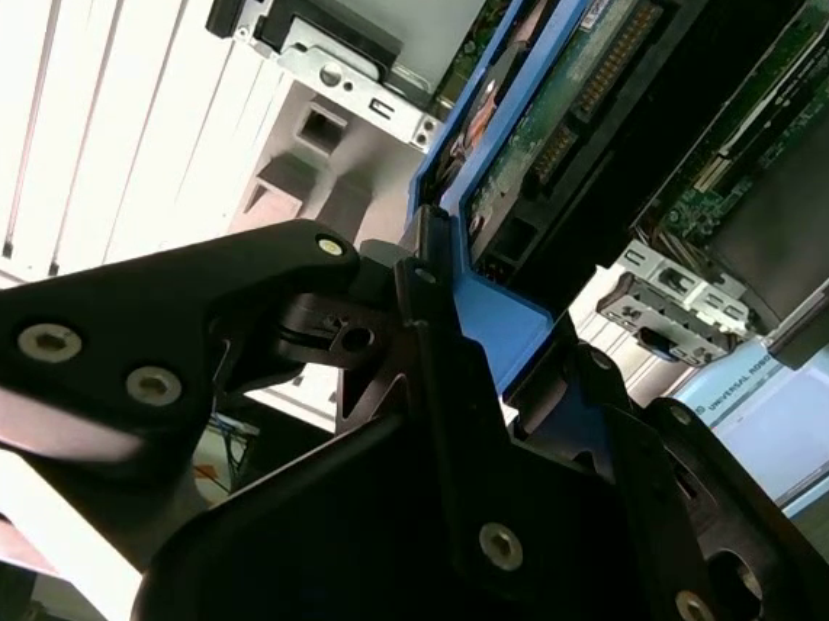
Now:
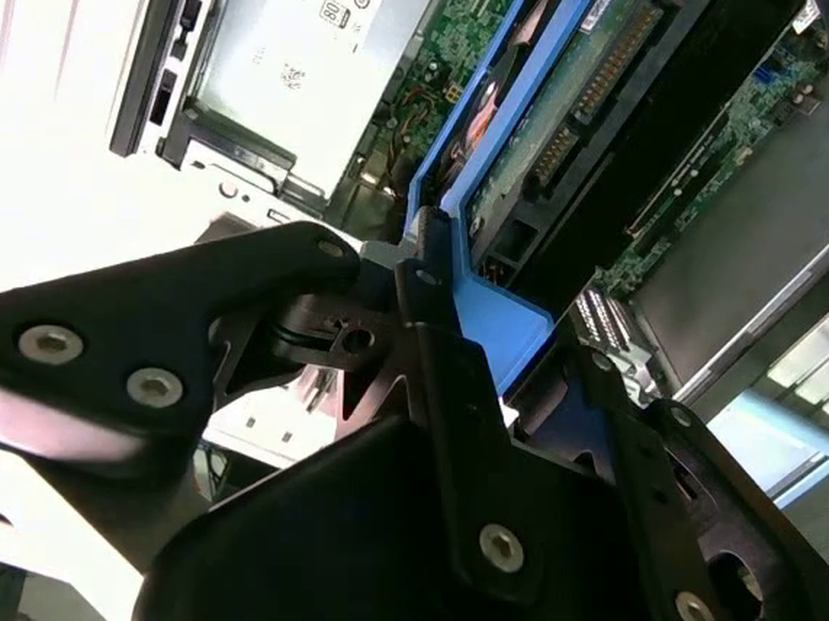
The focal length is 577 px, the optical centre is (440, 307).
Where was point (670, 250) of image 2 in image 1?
[751, 191]
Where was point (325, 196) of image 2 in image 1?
[429, 91]
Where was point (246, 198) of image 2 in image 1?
[348, 86]
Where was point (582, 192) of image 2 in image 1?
moved
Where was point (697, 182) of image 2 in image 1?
[787, 113]
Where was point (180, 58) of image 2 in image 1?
out of view
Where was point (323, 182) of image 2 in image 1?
[428, 74]
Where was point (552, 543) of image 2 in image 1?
on the gripper
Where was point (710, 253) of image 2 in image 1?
[803, 185]
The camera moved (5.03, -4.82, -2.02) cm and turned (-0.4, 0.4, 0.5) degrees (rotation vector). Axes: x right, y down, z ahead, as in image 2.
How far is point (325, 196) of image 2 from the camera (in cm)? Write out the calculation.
In image 1: (429, 91)
Lens distortion: small
Corrected for the turn = (429, 91) rotated by (0.4, -0.4, -0.5) degrees = (423, 86)
Shift in y = 86 - 196 = -110 px
Pixels from centre = 86 - 307 = -221 px
Depth = (focal length * move down - pixels from centre * move ahead) / shift = (577 * (-4.82) - (-221) * (-2.02)) / (-110) = (-2781.14 - 446.42) / (-110) = -3227.56 / (-110) = 29.3 cm
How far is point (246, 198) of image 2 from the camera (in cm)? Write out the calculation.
In image 1: (348, 86)
Lens distortion: small
Corrected for the turn = (348, 86) rotated by (0.4, -0.4, -0.5) degrees = (342, 82)
Shift in y = 82 - 198 = -116 px
Pixels from centre = 82 - 307 = -225 px
Depth = (focal length * move down - pixels from centre * move ahead) / shift = (577 * (-4.82) - (-225) * (-2.02)) / (-116) = (-2781.14 - 454.5) / (-116) = -3235.64 / (-116) = 27.9 cm
